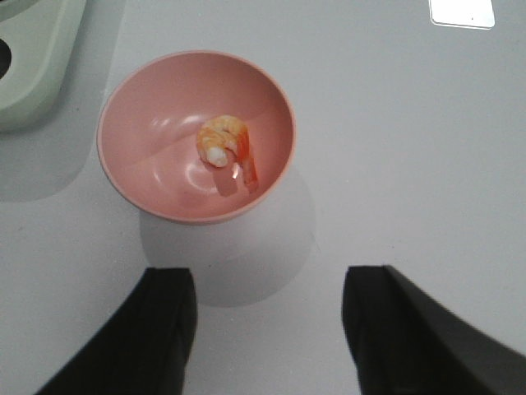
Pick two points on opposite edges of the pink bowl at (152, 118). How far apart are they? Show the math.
Physical size ≈ 13.2 cm
Opposite edges: (97, 137), (294, 137)
Size in the image = 294 − 97 = 197 px
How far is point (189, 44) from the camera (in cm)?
38.0
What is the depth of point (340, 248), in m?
0.313
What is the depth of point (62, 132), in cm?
33.9
